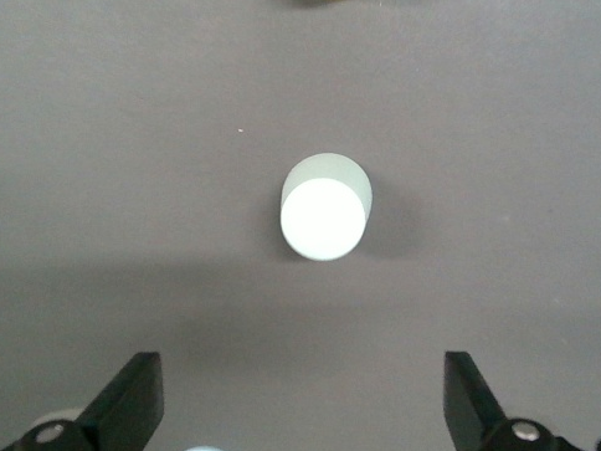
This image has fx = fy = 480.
1. How much more distant than the point at (68, 424) is the point at (37, 54)? Tell me briefly.
Approximately 0.278 metres.
2. Is the point at (47, 342) more distant from the camera than 0.6 metres? Return a boolean.
false
3. Give me the range from the camera to the point at (62, 59). Tell me briefly.
Somewhere near 0.393 metres.
4. Give an estimate of the distance between the point at (579, 436) and the point at (268, 132). Answer in a sentence.
I get 0.389 metres.
5. Estimate how far from the lens the point at (579, 436) is. Answer in a sentence.
It's roughly 0.431 metres from the lens.
6. Checking: how far is the point at (268, 132) from my camera right now? Tell me briefly.
Close to 0.393 metres.
